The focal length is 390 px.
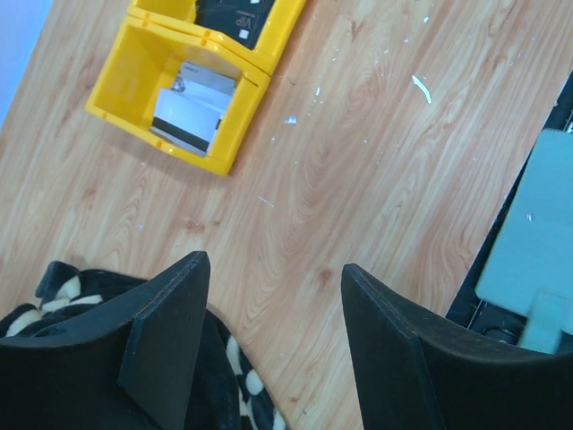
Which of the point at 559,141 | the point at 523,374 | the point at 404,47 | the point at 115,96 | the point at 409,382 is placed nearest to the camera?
the point at 523,374

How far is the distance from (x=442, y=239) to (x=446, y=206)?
31 millimetres

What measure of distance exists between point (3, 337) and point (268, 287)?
0.940 feet

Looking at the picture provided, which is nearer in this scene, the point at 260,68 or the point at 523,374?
the point at 523,374

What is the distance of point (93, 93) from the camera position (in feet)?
1.420

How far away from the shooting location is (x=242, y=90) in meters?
0.405

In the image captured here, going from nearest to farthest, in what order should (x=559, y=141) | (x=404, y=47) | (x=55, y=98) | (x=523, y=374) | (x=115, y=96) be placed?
1. (x=523, y=374)
2. (x=559, y=141)
3. (x=404, y=47)
4. (x=115, y=96)
5. (x=55, y=98)

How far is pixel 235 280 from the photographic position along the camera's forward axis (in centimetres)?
43.0

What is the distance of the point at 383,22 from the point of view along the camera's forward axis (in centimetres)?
40.6

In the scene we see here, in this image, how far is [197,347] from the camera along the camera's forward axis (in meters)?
0.145

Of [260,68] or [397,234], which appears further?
[260,68]

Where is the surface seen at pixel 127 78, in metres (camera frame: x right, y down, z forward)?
(-0.192, -0.164, 0.457)

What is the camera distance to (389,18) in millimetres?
404

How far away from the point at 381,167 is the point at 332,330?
0.556 feet

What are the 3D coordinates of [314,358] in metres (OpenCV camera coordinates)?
(0.028, 0.145, 0.389)

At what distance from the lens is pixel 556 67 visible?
0.347 m

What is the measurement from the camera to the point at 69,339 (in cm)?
7.0

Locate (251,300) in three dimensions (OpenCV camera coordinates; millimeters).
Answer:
(-39, 93, 421)

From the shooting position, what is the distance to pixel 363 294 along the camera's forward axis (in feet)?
0.374

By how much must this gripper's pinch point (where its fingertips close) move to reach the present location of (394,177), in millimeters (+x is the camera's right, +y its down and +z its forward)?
(112, -56, 235)

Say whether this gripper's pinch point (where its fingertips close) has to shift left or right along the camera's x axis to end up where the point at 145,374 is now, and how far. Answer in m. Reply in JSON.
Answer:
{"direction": "left", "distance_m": 0.026}

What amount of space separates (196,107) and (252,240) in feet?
0.564

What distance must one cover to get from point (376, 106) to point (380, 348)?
34.1 centimetres

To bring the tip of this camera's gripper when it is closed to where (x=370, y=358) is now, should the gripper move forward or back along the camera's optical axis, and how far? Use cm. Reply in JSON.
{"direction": "back", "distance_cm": 4.3}

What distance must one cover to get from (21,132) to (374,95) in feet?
1.783

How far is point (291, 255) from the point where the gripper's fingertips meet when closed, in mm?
263

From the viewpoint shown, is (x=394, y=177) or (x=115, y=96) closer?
(x=394, y=177)
